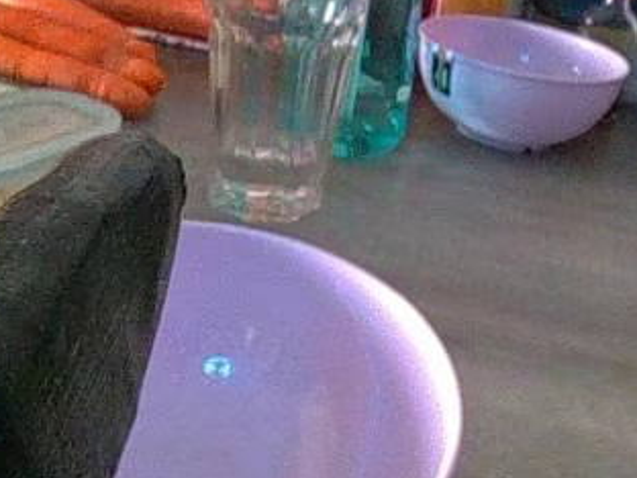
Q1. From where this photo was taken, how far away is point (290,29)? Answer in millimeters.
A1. Approximately 356 mm.

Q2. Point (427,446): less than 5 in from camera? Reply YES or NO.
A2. NO

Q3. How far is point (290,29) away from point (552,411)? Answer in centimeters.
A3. Around 18.9 cm.

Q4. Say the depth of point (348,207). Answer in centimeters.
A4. About 42.6 cm from the camera.

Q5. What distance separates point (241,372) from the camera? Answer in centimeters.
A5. Estimated at 25.6 cm.

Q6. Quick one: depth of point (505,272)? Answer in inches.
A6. The depth is 15.2 in.

